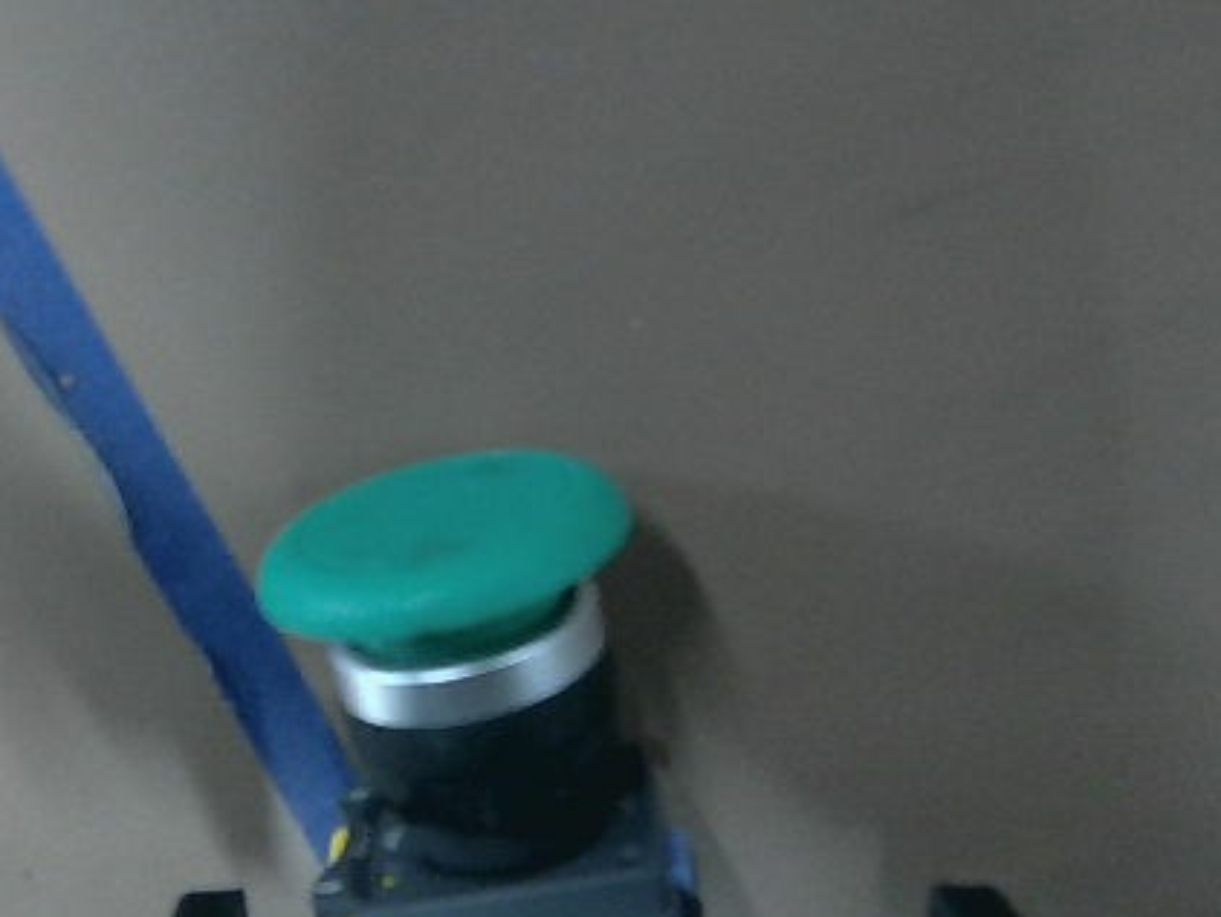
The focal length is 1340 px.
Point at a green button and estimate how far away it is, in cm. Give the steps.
Location: (438, 562)
Edges: (265, 606), (630, 514)
Apparent span = √((630 − 265)² + (606 − 514)²) = 376 px
True span ≈ 3.7 cm
Depth = focal length × true span / apparent span = 1340 × 3.7 / 376 = 13.2 cm
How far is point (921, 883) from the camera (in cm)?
16.5
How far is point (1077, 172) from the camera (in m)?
0.145
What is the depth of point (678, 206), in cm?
14.8
